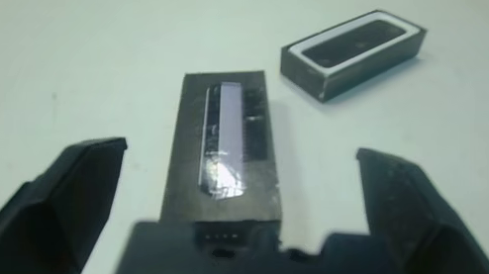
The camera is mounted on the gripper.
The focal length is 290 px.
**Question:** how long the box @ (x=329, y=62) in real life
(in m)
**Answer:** Looks like 0.11m.

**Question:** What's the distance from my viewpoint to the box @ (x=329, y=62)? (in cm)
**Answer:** Looks like 20cm.

